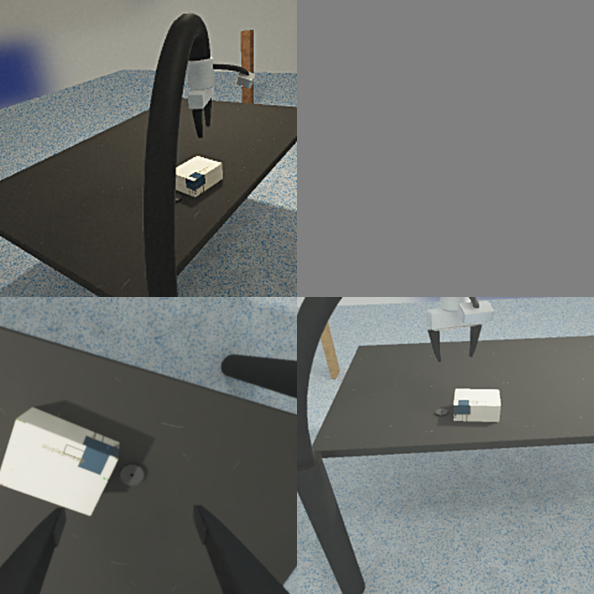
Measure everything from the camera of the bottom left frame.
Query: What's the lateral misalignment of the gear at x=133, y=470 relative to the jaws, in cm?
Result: right: 1.0 cm
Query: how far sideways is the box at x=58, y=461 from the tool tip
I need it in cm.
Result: left: 9.7 cm
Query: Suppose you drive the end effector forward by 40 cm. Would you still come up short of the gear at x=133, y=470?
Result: nope
